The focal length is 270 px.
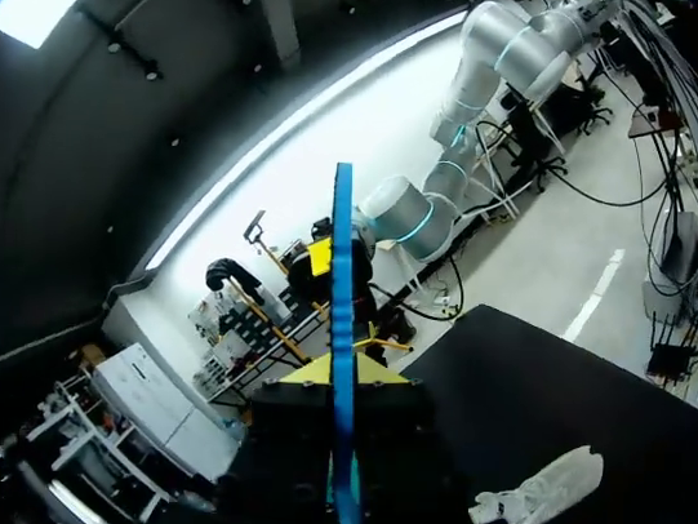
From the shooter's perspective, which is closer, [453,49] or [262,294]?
[262,294]

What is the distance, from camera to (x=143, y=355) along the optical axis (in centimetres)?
254.1

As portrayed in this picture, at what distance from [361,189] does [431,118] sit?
1.425 m

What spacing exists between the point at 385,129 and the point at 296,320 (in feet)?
8.432

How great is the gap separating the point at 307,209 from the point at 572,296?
283.4cm

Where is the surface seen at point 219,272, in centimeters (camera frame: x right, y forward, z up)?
(-124.1, 241.5, -10.9)

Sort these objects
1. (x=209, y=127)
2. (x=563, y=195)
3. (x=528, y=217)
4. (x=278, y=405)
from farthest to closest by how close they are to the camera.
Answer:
(x=209, y=127) → (x=528, y=217) → (x=563, y=195) → (x=278, y=405)

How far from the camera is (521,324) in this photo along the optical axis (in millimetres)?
528

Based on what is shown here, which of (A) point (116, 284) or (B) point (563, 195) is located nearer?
(B) point (563, 195)

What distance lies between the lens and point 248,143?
270.9cm

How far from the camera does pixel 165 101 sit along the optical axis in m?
2.023

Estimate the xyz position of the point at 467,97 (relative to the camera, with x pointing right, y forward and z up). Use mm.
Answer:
(279, 504, 380)

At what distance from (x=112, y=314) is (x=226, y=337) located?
182.6 centimetres

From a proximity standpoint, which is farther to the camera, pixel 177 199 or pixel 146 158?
pixel 177 199

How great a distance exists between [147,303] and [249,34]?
3824 mm

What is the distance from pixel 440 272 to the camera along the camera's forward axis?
3192 mm

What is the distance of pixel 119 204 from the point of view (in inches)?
98.69

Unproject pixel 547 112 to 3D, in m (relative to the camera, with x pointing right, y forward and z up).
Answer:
(3.027, 2.810, 2.222)

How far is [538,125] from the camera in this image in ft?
8.612

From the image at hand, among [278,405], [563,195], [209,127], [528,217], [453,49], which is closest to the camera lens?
[278,405]

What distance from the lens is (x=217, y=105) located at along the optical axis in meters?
2.704

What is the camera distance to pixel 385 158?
3197mm

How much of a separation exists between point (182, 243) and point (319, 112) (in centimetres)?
254.5
